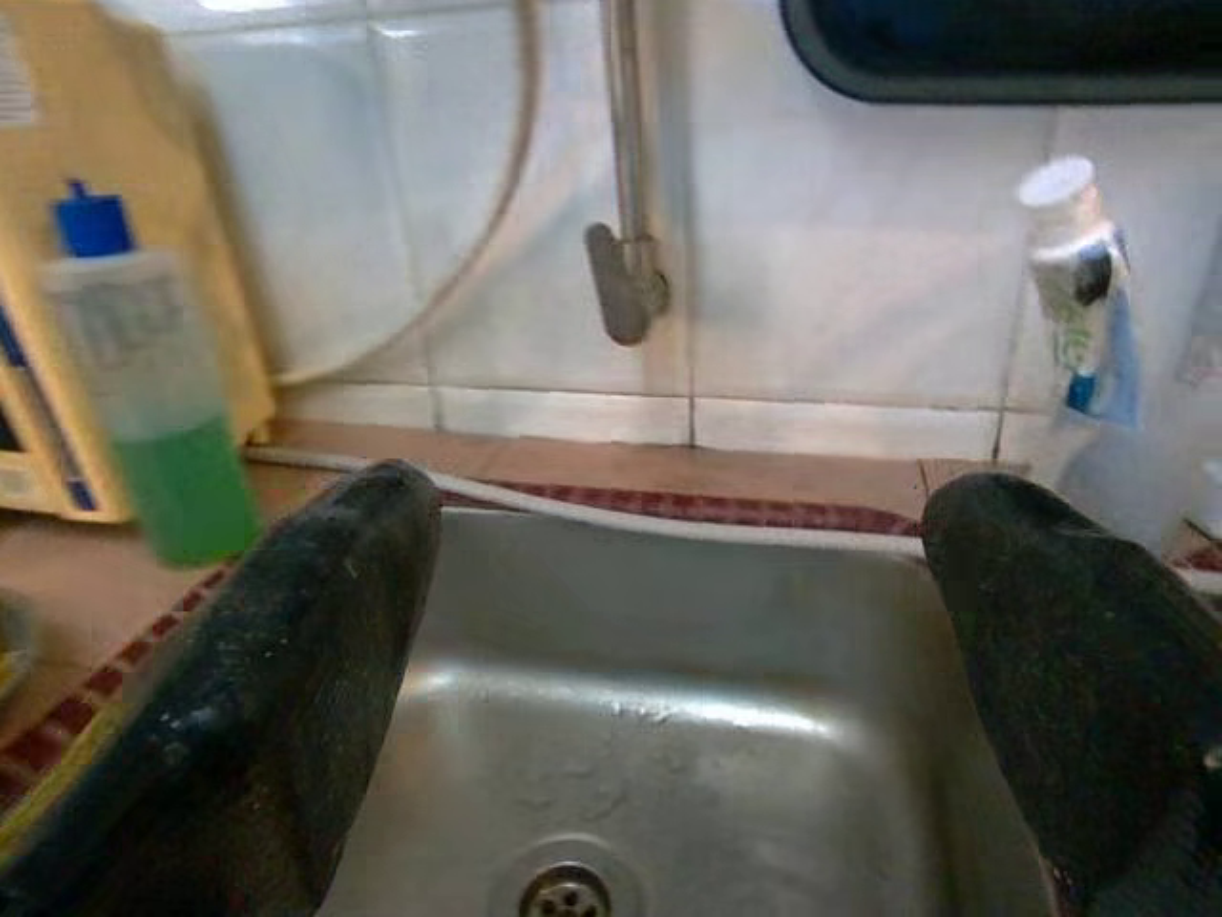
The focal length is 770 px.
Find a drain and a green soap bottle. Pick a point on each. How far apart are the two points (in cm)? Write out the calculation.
Drain: pixel (568, 891), depth ≈ 42.5 cm
Green soap bottle: pixel (142, 392), depth ≈ 39.0 cm
Offset in the image plane ≈ 35.0 cm
Depth offset = 42.5 - 39.0 = 3.5 cm
Total distance = √(offset in the image plane² + depth offset²) = √(35.0² + 3.5²) = 35.2 cm
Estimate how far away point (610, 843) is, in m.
0.447
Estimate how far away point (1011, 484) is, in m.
0.089
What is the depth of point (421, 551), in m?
0.094
